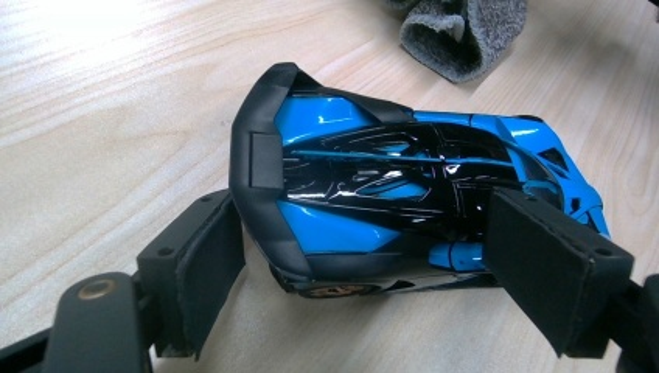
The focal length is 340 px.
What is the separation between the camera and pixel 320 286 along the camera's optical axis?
0.272ft

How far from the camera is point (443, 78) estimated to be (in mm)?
183

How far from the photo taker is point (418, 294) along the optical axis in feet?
0.394

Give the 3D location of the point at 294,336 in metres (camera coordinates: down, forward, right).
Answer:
(0.046, 0.102, -0.011)

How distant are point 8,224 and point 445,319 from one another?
5.46 inches

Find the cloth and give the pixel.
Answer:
(463, 30)

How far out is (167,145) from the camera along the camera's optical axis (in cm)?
12.0

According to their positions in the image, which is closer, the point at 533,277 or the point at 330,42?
the point at 533,277

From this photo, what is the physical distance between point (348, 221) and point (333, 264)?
0.011 m

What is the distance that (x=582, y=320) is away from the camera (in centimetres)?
6.5

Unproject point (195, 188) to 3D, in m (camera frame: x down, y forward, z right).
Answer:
(0.001, 0.115, -0.046)

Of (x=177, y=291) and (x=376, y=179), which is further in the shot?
(x=376, y=179)

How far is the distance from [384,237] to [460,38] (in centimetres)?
13.5

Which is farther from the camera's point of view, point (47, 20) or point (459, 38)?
point (459, 38)

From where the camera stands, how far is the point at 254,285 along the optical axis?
0.106m

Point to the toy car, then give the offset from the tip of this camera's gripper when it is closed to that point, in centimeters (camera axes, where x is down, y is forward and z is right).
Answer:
(366, 167), offset (-1.2, -2.7, 0.0)

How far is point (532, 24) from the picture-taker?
242 millimetres

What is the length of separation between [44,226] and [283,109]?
78 millimetres

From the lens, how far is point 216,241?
7.5 centimetres
